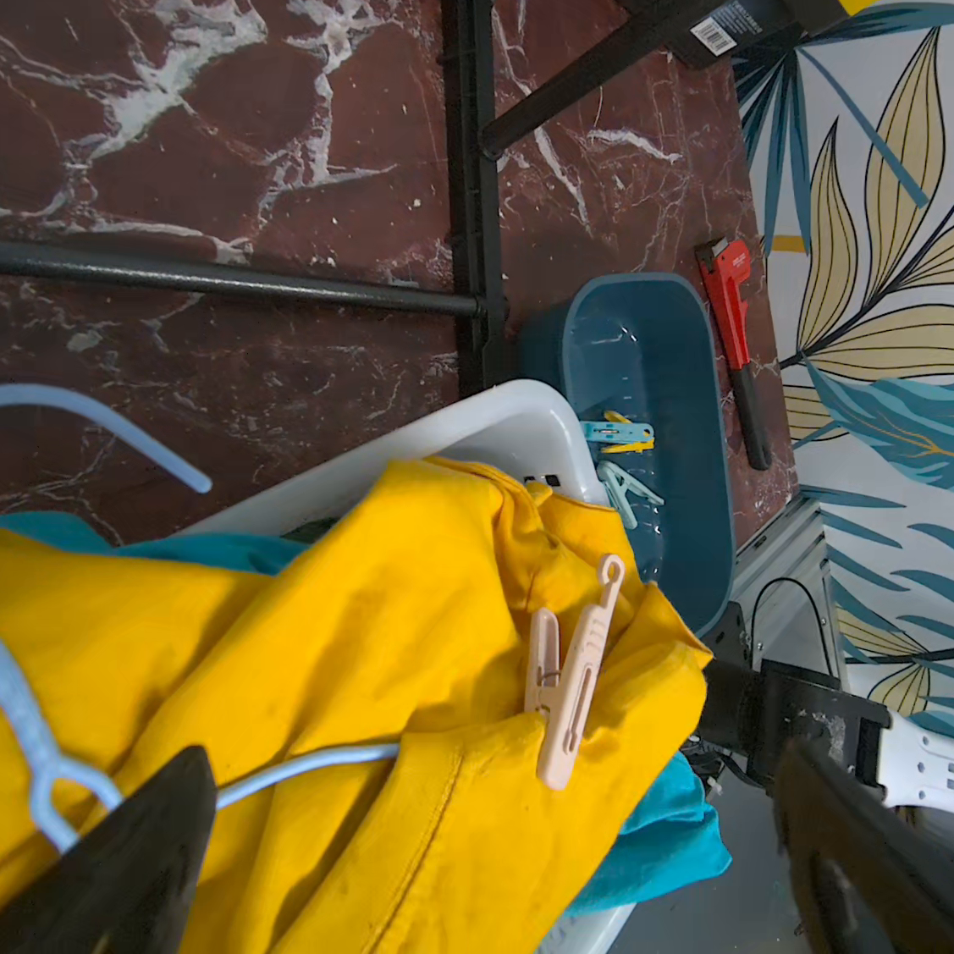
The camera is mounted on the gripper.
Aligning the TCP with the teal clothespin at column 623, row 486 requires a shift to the right.
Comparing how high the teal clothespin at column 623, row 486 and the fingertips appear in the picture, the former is higher.
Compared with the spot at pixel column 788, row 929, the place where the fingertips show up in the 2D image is higher.
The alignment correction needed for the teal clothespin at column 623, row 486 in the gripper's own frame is 3.9 inches to the right and 5.5 inches down.
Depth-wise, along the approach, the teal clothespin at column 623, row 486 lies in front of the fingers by 12.5 inches.
